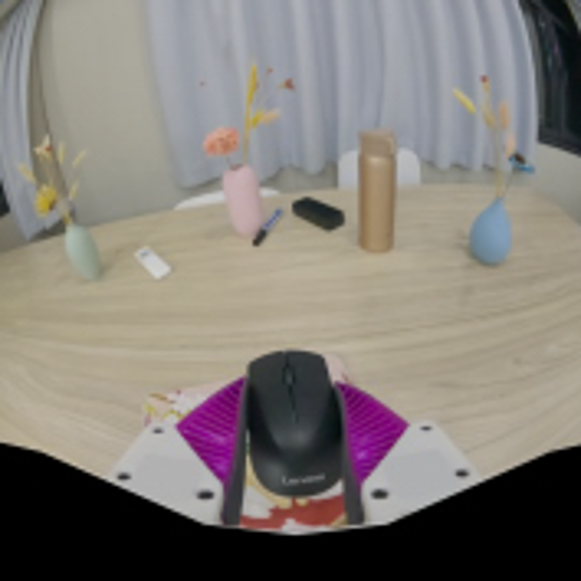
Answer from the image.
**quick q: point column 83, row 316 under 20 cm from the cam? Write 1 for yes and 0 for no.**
0

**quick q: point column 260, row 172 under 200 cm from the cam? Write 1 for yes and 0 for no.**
1

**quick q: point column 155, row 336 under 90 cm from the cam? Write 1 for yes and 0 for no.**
1

